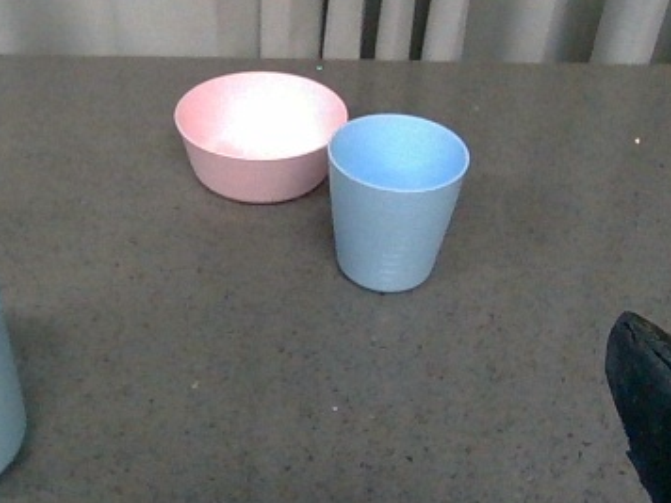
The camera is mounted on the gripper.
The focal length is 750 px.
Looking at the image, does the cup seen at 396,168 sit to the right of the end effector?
yes
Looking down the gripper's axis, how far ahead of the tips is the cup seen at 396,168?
12.5 in
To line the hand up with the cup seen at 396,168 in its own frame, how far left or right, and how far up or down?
right by 3.5 in and down by 6.2 in
